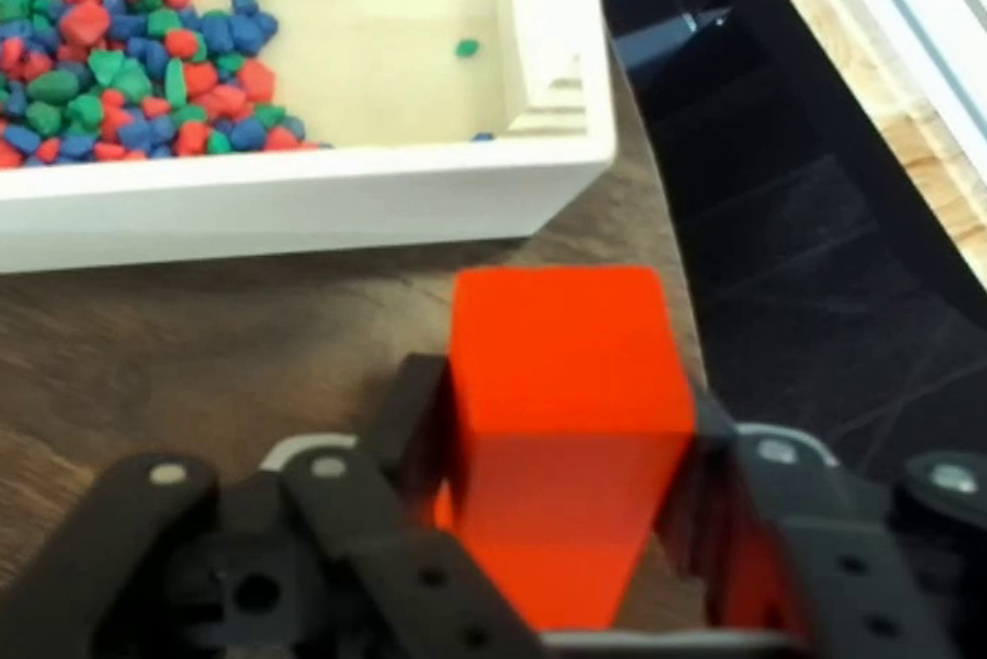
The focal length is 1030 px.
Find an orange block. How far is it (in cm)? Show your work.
Position in the image: (573, 402)
Edge pixels: (458, 438), (682, 455)
Span in the image = √((682 - 458)² + (455 - 438)²) = 225 px
Real span ≈ 3.2 cm
Distance = focal length × real span / span in the image = 1030 × 3.2 / 225 = 14.6 cm
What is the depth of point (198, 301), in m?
0.22
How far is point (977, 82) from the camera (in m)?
0.50
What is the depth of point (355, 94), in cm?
23.0
